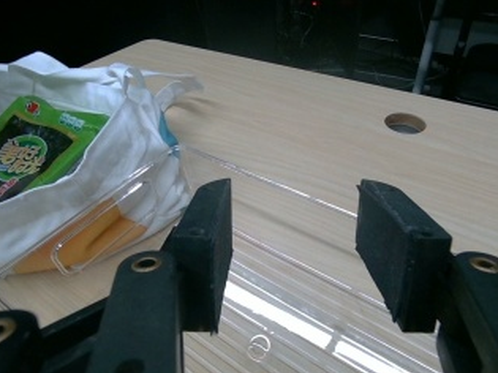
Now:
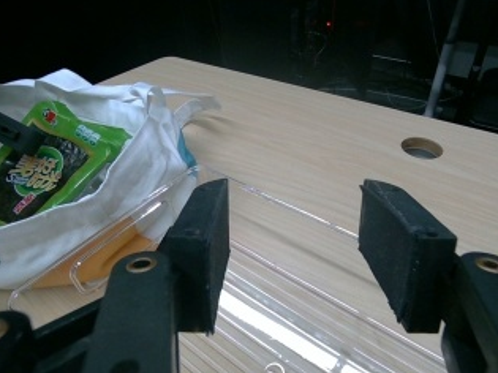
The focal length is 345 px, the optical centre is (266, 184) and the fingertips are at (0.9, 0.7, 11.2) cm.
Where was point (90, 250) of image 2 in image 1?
[72, 231]
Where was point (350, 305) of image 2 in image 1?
[335, 278]
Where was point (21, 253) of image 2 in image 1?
[1, 237]
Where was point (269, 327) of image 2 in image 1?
[254, 303]
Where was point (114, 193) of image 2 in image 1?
[93, 174]
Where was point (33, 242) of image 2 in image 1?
[13, 226]
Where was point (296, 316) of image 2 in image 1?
[282, 291]
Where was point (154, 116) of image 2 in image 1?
[132, 97]
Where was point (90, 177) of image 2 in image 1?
[73, 161]
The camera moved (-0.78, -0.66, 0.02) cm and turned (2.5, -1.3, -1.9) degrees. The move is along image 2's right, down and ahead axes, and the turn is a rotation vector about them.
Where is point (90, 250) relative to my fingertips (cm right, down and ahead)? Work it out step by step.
In image 1: (72, 231)
Lens distortion: small
Corrected for the turn = (72, 231) rotated by (-2.5, 1.3, 1.9) degrees = (79, 239)
Disparity in x = 79 - 90 = -11 px
Pixels from centre = 79 - 266 = -187 px
Depth = (focal length × move right - pixels from centre × move ahead) / disparity = (345 × (-0.78) - (-187) × 0.02) / (-11) = (-269.1 - (-3.74)) / (-11) = -265.36 / (-11) = 24.1 cm
Right of the camera = (x - centre x) × depth / focal length = (90 - 266) × 24.1 / 345 = -12.3 cm
Down from the camera = (y - centre y) × depth / focal length = (250 - 184) × 24.1 / 345 = 4.6 cm
From the fingertips = (right, down, depth) - fingertips = (-12.3, 4.6, 24.1) - (0.9, 0.7, 11.2) = (-13.2, 3.9, 12.9) cm
If I closed now, would that point be between the fingertips? no
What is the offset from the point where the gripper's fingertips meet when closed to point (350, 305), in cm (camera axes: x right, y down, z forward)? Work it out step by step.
In image 1: (335, 278)
Lens distortion: small
Corrected for the turn = (335, 278) rotated by (-2.5, 1.3, 1.9) degrees = (341, 297)
Disparity in x = 341 - 350 = -9 px, too small to triangulate
Depth by eye ≈ 26.5 cm
Right of the camera = (x - centre x) × depth / focal length = (350 - 266) × 26.5 / 345 = 6.5 cm
Down from the camera = (y - centre y) × depth / focal length = (305 - 184) × 26.5 / 345 = 9.3 cm
From the fingertips = (right, down, depth) - fingertips = (6.5, 9.3, 26.5) - (0.9, 0.7, 11.2) = (5.6, 8.6, 15.3) cm
If I closed now, would that point be between the fingertips? no
